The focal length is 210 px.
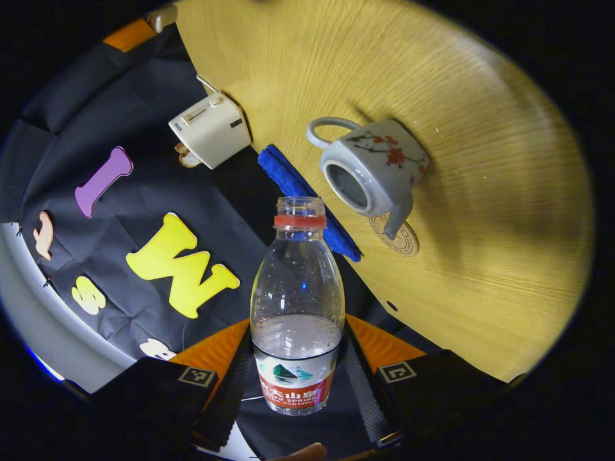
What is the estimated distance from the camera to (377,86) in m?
0.112

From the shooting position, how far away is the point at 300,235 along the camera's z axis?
10.3 cm

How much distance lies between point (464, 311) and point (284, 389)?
11.96 inches

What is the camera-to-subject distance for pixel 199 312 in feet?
1.915

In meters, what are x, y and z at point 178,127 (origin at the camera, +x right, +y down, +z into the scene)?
(-0.255, -0.237, 0.301)

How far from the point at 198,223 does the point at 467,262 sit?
24.49 inches

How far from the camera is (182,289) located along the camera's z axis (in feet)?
1.826

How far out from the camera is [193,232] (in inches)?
21.37

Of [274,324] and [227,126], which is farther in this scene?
[227,126]

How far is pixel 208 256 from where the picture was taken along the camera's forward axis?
0.560 metres

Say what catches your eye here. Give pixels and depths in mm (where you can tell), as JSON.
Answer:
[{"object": "round coaster", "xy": [402, 240], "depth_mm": 267}, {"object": "wooden table", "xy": [498, 192]}, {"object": "clear water bottle", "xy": [297, 288]}, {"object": "grey teapot", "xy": [373, 166], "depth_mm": 111}]

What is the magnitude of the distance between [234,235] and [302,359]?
0.523 metres

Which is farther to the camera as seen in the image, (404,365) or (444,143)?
(444,143)

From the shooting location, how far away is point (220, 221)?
1.813ft

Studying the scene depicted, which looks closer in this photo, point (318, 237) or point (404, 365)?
point (404, 365)

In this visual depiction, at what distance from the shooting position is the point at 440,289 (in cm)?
25.6

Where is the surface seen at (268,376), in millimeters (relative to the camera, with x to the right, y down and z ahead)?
(-23, 103, 95)

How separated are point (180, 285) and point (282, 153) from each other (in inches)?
21.78
